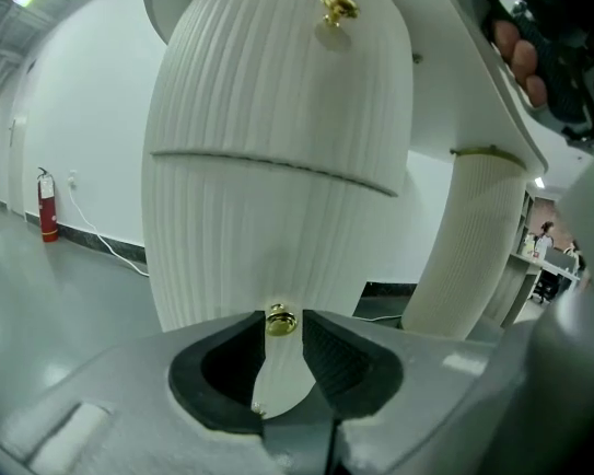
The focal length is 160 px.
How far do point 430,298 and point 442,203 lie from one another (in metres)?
0.54

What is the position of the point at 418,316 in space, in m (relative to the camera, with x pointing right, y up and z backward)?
(0.437, -0.287, -0.492)

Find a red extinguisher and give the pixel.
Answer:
(47, 205)

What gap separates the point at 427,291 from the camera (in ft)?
1.58

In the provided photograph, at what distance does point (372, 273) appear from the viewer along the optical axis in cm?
78.8

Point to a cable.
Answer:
[104, 242]

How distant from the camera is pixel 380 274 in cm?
79.3

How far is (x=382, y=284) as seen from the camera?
31.30 inches

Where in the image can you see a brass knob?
[338, 4]

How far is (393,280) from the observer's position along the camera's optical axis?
805 mm

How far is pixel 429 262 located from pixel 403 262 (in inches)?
10.79

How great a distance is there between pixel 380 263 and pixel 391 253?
0.07m

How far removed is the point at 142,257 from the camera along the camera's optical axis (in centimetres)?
65.8

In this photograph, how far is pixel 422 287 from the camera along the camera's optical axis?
1.674 feet

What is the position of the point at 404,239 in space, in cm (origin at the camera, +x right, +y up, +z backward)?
(53.3, -1.1, -74.5)

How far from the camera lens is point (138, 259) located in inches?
25.98
